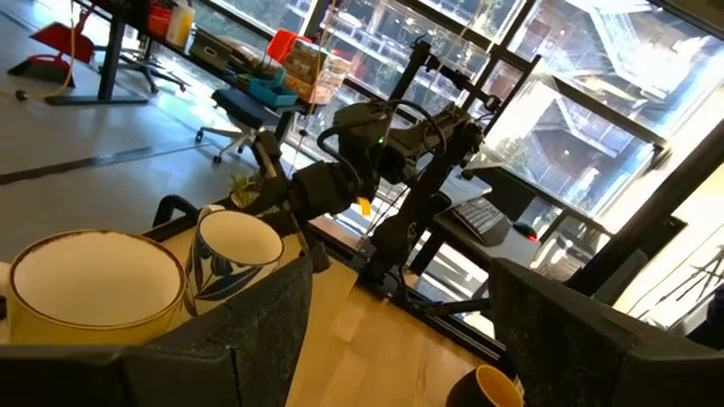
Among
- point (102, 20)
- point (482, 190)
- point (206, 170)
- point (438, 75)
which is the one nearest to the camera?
point (438, 75)

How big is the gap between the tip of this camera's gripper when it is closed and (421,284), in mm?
869

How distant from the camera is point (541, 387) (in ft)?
0.259

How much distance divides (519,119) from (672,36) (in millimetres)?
2965

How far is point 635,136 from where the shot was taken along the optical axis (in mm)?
3298

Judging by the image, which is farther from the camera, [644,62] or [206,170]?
[644,62]

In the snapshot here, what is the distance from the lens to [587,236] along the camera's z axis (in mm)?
3113

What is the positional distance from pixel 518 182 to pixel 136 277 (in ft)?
11.846

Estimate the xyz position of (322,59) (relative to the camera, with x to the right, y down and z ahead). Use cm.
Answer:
(-27.3, -94.9, 233.7)

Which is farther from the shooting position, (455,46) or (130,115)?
(455,46)

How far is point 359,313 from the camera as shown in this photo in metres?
0.768

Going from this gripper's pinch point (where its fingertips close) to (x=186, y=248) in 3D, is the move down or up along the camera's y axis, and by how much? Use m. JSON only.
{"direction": "down", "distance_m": 0.055}

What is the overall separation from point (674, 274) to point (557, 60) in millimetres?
2108

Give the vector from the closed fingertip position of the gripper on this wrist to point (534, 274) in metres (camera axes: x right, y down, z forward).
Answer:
(0.032, -0.002, -0.018)

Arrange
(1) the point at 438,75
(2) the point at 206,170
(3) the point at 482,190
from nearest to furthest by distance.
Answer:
1. (1) the point at 438,75
2. (3) the point at 482,190
3. (2) the point at 206,170

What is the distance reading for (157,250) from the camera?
271 millimetres

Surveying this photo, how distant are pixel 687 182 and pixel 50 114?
10.099 feet

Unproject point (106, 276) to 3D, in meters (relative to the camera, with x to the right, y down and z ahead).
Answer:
(-0.170, 0.045, 0.238)

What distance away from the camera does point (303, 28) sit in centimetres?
348.0

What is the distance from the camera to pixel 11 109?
6.999 feet

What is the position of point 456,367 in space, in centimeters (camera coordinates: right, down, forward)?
(19.3, 34.1, 77.4)

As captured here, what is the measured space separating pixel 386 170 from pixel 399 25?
10.991 feet

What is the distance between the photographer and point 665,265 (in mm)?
3057

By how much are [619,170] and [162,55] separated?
4494 mm

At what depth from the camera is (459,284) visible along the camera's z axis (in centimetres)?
298.7

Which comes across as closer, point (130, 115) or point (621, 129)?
point (130, 115)

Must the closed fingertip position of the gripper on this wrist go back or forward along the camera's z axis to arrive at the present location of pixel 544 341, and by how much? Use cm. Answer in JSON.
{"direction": "back", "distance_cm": 3.2}
